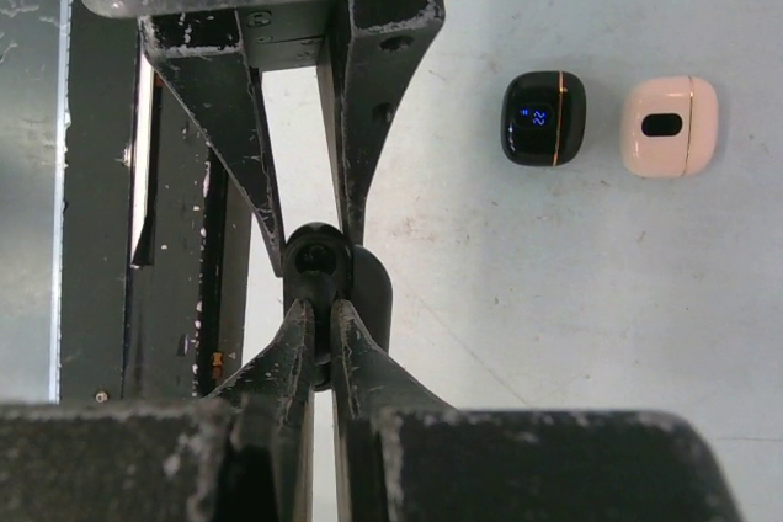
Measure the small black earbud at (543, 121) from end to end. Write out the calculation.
Real size: about 5.2 cm
Opposite edges: (543, 72), (543, 165)
Size in pixels = 165 - 72 = 93 px
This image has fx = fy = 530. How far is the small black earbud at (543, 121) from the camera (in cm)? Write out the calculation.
Depth = focal length * real size / size in pixels = 530 * 5.2 / 93 = 29.6 cm
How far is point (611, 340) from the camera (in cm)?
31.5
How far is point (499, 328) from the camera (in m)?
0.33
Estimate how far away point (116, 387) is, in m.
0.40
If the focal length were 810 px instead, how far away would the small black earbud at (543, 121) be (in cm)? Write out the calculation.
Depth = focal length * real size / size in pixels = 810 * 5.2 / 93 = 45.3 cm
